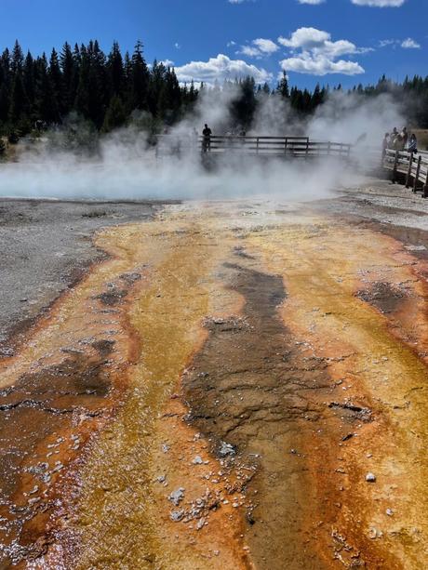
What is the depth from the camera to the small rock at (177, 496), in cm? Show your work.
Edges: (183, 488), (171, 503)
Actual size parallel to the image plane: about 11.7 cm
Size in pixels = sqrt((183 - 171)^2 + (503 - 488)^2) = 19 px
Focal length: about 460 px
Distance = focal length * actual size / size in pixels = 460 * 11.7 / 19 = 283.3 cm
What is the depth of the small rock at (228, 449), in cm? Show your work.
Edges: (218, 449), (235, 449)
Actual size parallel to the image plane: about 12.3 cm
Size in pixels = 235 - 218 = 17 px
Distance = focal length * actual size / size in pixels = 460 * 12.3 / 17 = 332.8 cm
